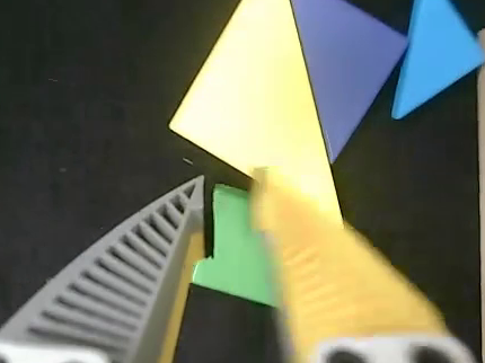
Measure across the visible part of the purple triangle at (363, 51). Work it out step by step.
True span ≈ 3.2 cm
Opposite edges: (307, 65), (406, 41)
Apparent span = √((406 − 307)² + (65 − 41)²) = 102 px
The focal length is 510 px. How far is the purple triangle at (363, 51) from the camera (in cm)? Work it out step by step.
Depth = focal length × true span ÷ apparent span = 510 × 3.2 ÷ 102 = 16.0 cm
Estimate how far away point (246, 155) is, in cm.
17.5
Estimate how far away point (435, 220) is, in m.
0.177
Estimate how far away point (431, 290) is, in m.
0.181
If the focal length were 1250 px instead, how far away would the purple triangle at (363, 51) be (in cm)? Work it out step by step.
Depth = focal length × true span ÷ apparent span = 1250 × 3.2 ÷ 102 = 39.2 cm
